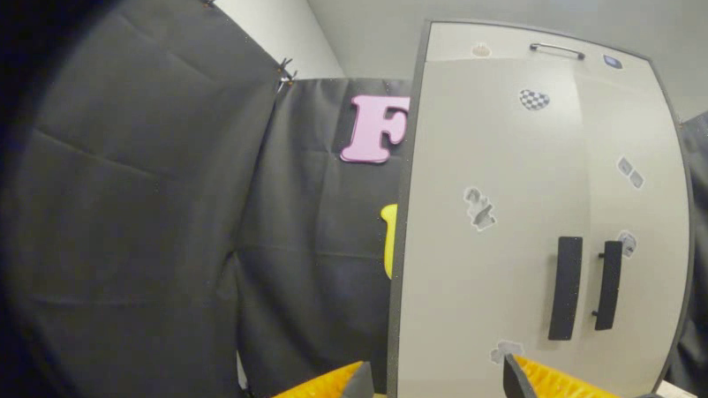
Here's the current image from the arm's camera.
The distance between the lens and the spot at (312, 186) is 98.5 cm.
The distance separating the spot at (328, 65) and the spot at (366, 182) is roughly 155.1 cm.
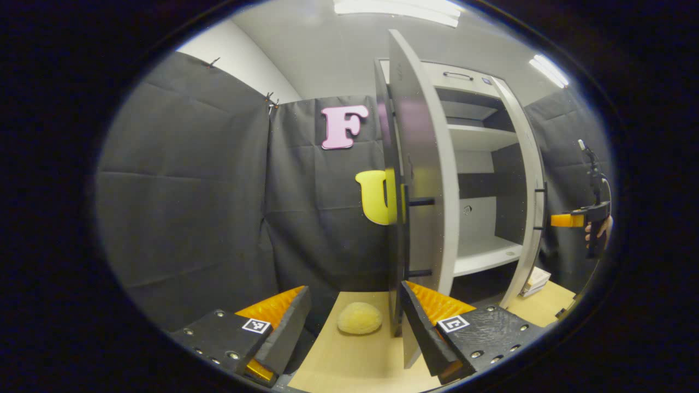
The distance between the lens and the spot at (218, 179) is 66.7 cm.
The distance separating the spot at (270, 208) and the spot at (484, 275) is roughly 125.8 cm.
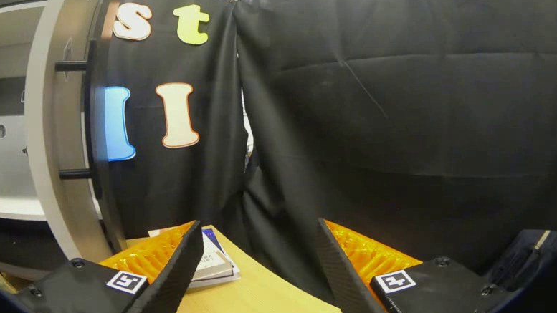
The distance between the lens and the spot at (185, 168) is 93.8 cm.
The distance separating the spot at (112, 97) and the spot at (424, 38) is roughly 103.3 cm.
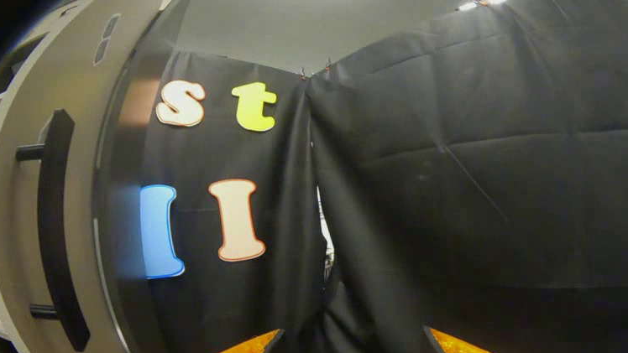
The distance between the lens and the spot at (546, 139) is 42.1 cm.
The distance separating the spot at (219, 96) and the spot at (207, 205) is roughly 49.0 cm.
